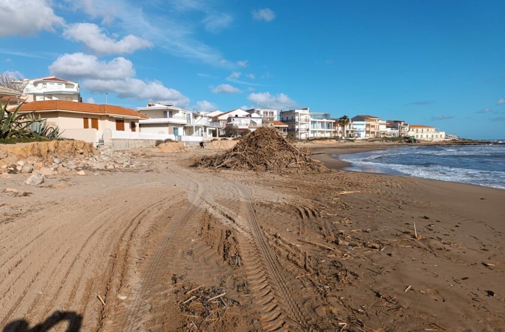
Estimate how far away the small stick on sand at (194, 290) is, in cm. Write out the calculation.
Edges: (185, 294), (202, 285)
Actual size ~ 20.4 cm
Size in the image = sqrt((202 - 185)**2 + (294 - 285)**2) = 19 px
Focal length ~ 320 px
Distance from the camera = focal length * actual size / size in the image = 320 * 20.4 / 19 = 343.6 cm
